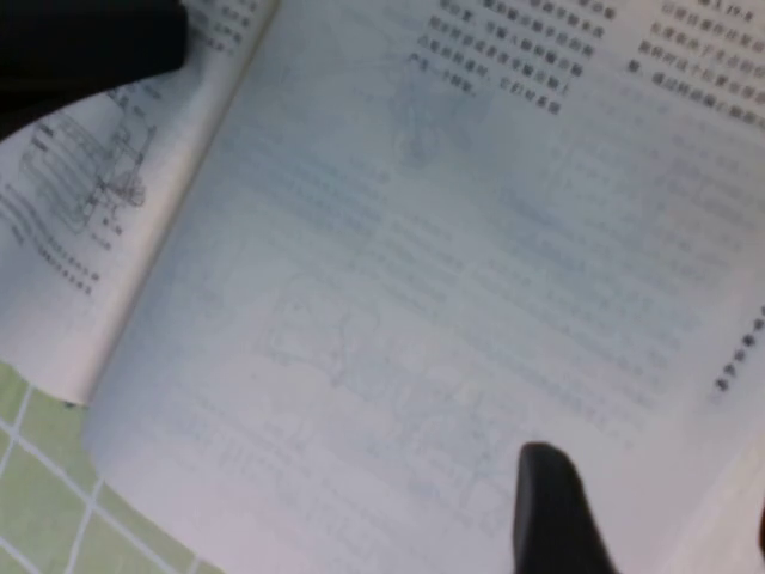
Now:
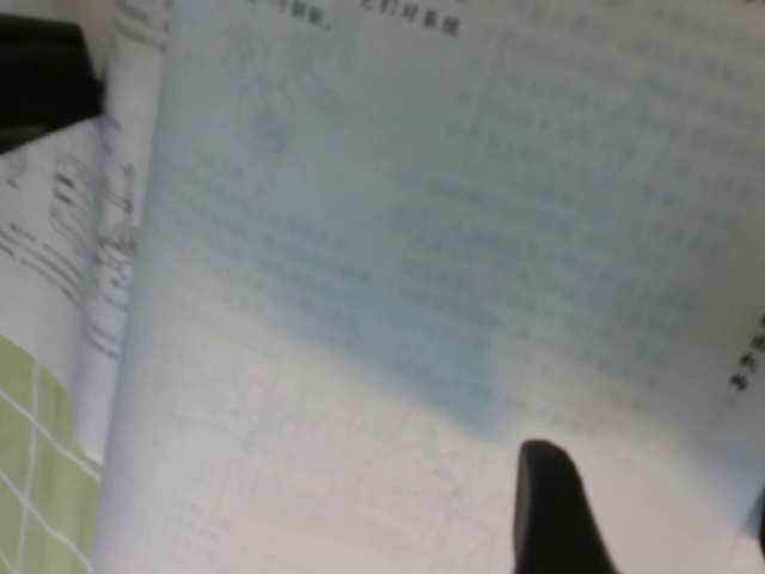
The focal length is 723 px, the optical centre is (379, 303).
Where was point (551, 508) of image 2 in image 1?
on the gripper
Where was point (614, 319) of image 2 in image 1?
[535, 268]
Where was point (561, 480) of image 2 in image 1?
on the gripper
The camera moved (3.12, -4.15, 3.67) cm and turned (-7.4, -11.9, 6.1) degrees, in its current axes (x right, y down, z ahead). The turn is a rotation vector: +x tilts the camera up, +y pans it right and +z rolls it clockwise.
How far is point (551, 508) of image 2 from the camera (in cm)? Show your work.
Match in image 1: it moves with the camera, so can't triangulate
Depth by eye ≈ 9.2 cm
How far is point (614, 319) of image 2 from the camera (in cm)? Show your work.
Match in image 1: (535, 268)
Lens distortion: small
With the camera's turn undone = (535, 268) rotated by (7.4, 11.9, -6.1) degrees = (696, 141)
Disparity in y = 141 - 319 = -178 px
Pixels from centre = 141 - 303 = -162 px
Depth = (focal length * move down - pixels from centre * move ahead) / disparity = (723 * (-4.15) - (-162) * 3.67) / (-178) = (-3000.45 - (-594.54)) / (-178) = -2405.91 / (-178) = 13.5 cm
